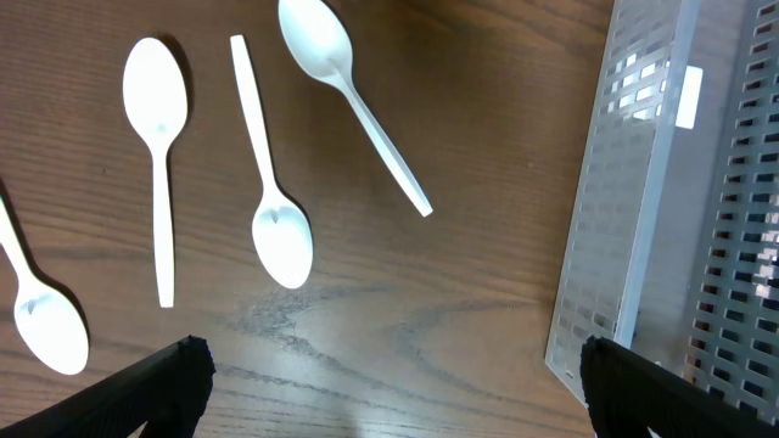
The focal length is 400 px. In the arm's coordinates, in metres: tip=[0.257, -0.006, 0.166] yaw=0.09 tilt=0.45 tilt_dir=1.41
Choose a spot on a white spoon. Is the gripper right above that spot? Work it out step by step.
White spoon: pixel (280, 224)
Spot straight below the gripper: (360, 262)
Error right in the image ~ -0.054 m
Error up in the image ~ 0.026 m
Image right, in the arm's axes = (cos(yaw), sin(yaw)) = (cos(0.09), sin(0.09)) = (0.996, 0.090)
Image up, in the arm's axes = (-sin(yaw), cos(yaw)) = (-0.090, 0.996)
Move = error right * image right + error up * image up = -0.054 * (0.996, 0.090) + 0.026 * (-0.090, 0.996) = (-0.056, 0.021) m
Goal = tip + move = (0.257, -0.006) + (-0.056, 0.021) = (0.201, 0.015) m
Length of the move = sqrt((-0.056)**2 + 0.021**2) = 0.060 m
Lined up (within 0.02 m)? 0.060 >= 0.02, so no
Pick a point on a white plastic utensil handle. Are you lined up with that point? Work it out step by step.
White plastic utensil handle: pixel (161, 194)
Spot straight below the gripper: (360, 262)
Error right in the image ~ -0.129 m
Error up in the image ~ 0.045 m
Image right, in the arm's axes = (cos(yaw), sin(yaw)) = (cos(0.09), sin(0.09)) = (0.996, 0.090)
Image up, in the arm's axes = (-sin(yaw), cos(yaw)) = (-0.090, 0.996)
Move = error right * image right + error up * image up = -0.129 * (0.996, 0.090) + 0.045 * (-0.090, 0.996) = (-0.133, 0.033) m
Goal = tip + move = (0.257, -0.006) + (-0.133, 0.033) = (0.124, 0.027) m
Length of the move = sqrt((-0.133)**2 + 0.033**2) = 0.137 m
Lined up (within 0.02 m)? 0.137 >= 0.02, so no
